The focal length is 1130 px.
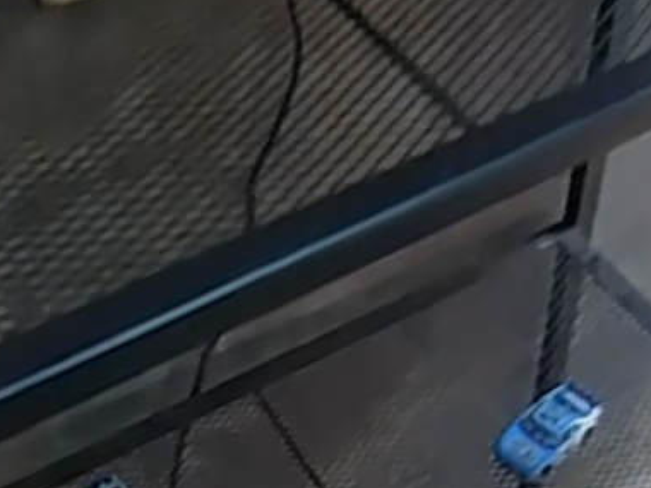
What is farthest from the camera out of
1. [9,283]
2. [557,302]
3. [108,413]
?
[557,302]

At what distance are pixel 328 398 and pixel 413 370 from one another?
7.7 cm

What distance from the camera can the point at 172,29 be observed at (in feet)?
1.888

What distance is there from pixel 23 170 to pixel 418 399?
0.441m

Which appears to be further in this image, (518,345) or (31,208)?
(518,345)

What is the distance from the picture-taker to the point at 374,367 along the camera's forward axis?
0.907 m

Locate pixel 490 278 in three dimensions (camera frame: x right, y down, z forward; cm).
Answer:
(13.0, 2.7, 89.2)

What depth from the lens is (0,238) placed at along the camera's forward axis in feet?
1.906

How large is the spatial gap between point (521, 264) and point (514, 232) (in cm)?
3.4

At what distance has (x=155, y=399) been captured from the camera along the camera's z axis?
74.5cm

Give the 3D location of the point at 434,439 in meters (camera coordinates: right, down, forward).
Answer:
(0.092, 0.164, 0.951)

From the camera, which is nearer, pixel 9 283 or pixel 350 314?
pixel 9 283

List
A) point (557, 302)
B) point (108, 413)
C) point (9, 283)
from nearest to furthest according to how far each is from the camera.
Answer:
1. point (9, 283)
2. point (108, 413)
3. point (557, 302)

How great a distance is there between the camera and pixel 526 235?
87.0 cm

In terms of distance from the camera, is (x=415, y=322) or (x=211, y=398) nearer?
(x=211, y=398)

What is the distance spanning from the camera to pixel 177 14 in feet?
1.877

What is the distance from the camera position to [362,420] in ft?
3.011

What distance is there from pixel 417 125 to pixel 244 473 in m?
0.464

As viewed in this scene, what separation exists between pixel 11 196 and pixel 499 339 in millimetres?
465

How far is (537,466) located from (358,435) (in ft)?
0.832

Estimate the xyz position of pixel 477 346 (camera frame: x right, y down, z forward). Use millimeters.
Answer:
(124, 84, 926)

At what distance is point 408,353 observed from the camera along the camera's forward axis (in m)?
0.913

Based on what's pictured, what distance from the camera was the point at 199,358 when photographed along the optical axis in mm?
750
